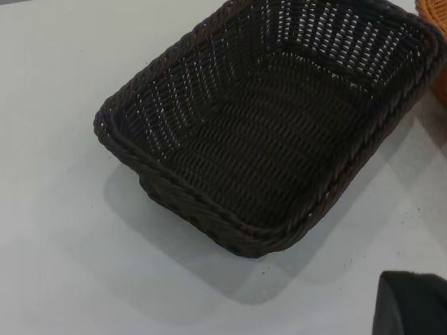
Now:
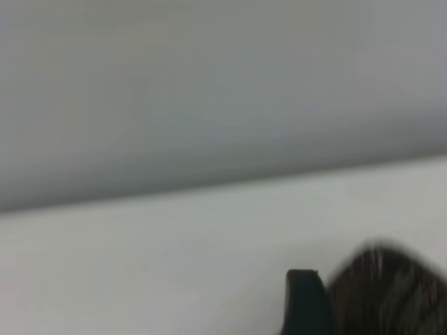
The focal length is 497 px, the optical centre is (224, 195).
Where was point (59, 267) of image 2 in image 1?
out of view
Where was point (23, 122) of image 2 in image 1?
out of view
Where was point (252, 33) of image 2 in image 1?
out of view
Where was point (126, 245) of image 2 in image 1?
[47, 29]
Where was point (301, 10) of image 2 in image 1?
out of view
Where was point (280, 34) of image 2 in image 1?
out of view
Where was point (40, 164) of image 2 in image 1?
out of view
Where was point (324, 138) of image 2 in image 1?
out of view
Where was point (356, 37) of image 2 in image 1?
out of view
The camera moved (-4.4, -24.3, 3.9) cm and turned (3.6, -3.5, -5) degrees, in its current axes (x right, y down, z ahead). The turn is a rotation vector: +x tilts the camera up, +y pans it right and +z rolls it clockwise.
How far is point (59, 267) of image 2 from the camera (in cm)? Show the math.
In image 1: out of view, so can't triangulate
Depth by eye: about 58.5 cm
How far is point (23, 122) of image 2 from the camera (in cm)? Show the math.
In image 1: out of view, so can't triangulate
Depth by eye: about 57.7 cm
